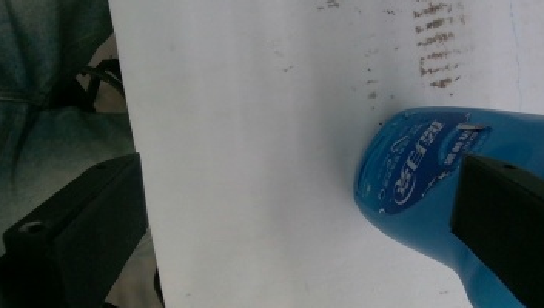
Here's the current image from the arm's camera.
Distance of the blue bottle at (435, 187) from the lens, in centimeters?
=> about 15.9 cm
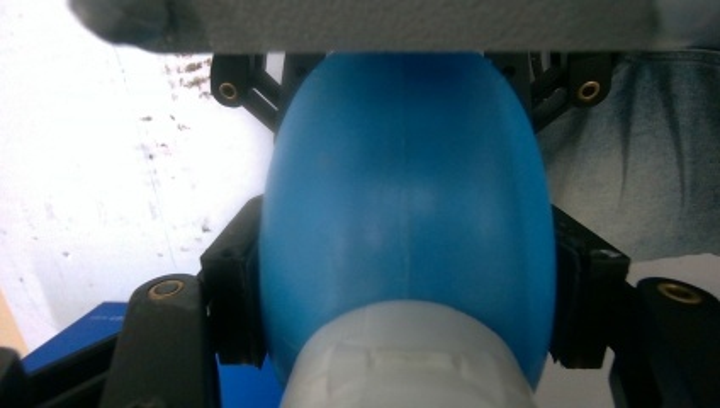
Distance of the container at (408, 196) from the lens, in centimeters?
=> about 6.4 cm
